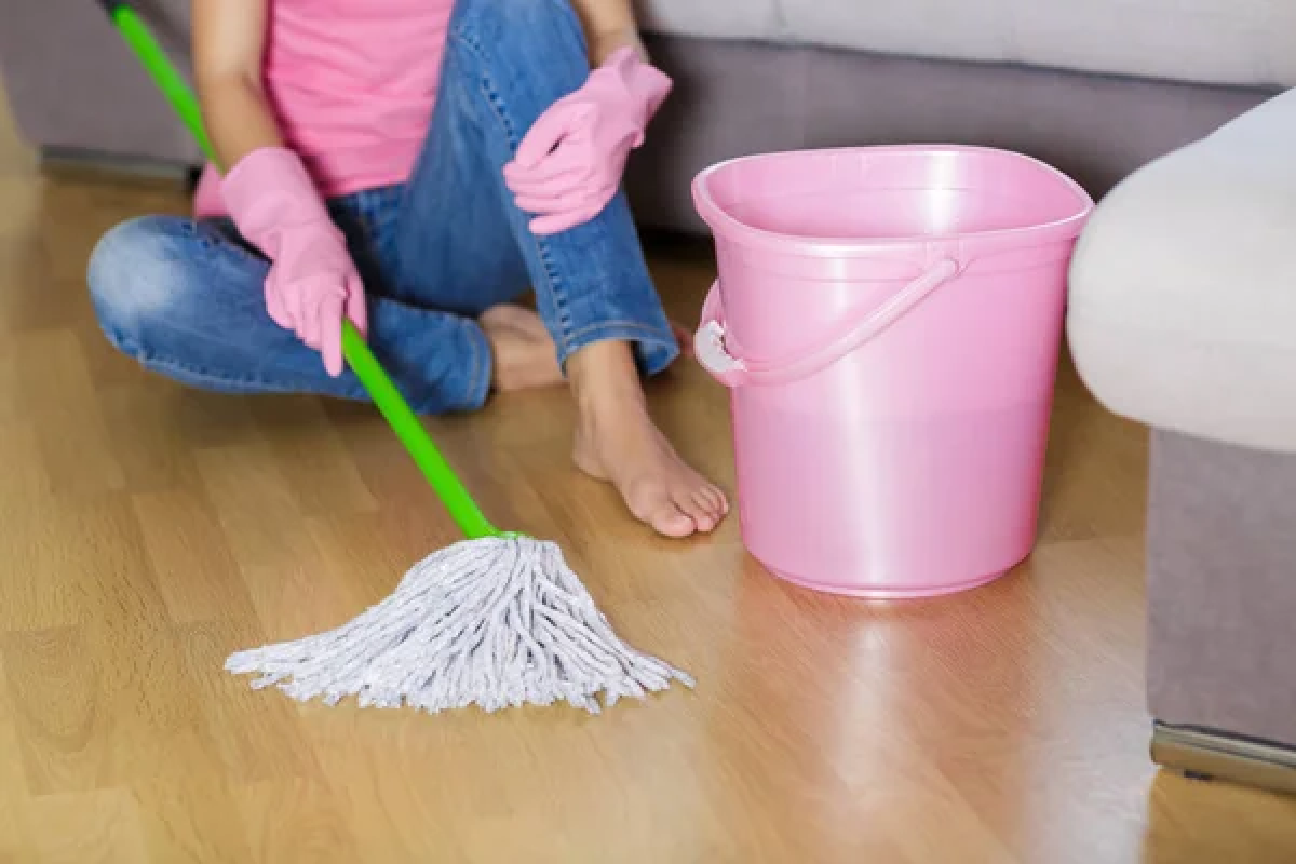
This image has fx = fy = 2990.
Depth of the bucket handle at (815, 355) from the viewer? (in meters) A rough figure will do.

2.10 m, roughly.

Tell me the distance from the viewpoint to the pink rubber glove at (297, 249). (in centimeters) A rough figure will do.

Around 235 cm.

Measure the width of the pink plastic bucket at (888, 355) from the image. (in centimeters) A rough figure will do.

About 26 cm, judging by the image.

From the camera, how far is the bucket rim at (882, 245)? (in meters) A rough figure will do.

That's 2.07 m.

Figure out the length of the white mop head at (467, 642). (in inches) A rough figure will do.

Best guess, 13 in.

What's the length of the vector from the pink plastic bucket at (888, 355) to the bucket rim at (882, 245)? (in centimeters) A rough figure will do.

My estimate is 8 cm.

